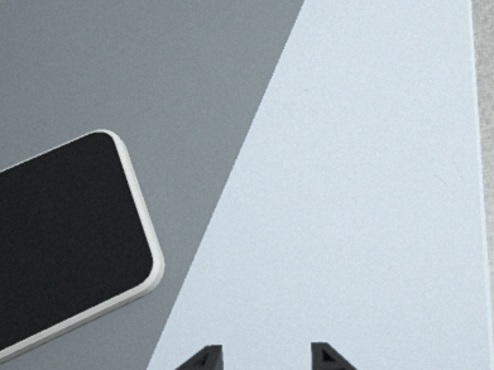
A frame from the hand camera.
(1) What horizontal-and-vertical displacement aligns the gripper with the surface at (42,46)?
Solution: For a straight-on approach to the surface at (42,46), shift the end effector 4.7 inches left and 2.8 inches up.
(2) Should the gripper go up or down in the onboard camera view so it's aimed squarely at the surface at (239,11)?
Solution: To face the surface at (239,11) head-on, the arm should shift in its camera frame up.
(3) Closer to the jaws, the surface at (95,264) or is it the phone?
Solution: The jaws are nearer to one of the surface at (95,264) and the phone, namely the surface at (95,264).
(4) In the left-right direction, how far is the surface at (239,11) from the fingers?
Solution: The left/right gap between the gripper fingers and the surface at (239,11) measures 0.9 inches left.
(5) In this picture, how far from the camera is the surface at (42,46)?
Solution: The estimated depth of the surface at (42,46) from the camera is 9.6 inches.
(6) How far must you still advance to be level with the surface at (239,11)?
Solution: The forward distance from the fingertips along the tool axis to the surface at (239,11) is 6.0 inches.
